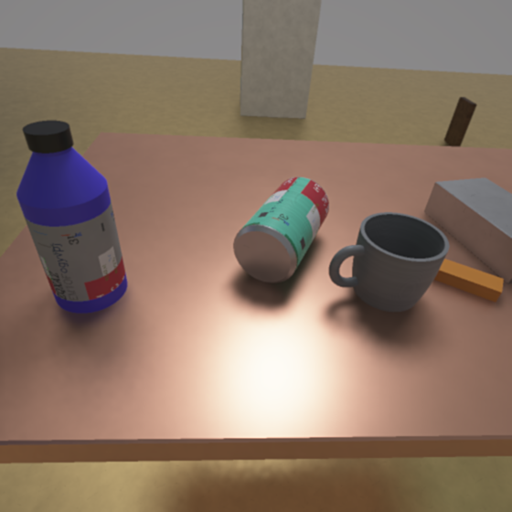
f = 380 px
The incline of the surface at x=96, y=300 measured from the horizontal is 89 deg.
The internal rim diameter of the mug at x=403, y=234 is 7.1 centimetres.
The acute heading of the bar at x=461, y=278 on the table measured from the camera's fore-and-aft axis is 61 deg.
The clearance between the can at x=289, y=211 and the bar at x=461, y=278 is 12.7 centimetres.
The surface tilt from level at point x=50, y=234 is 90 deg.
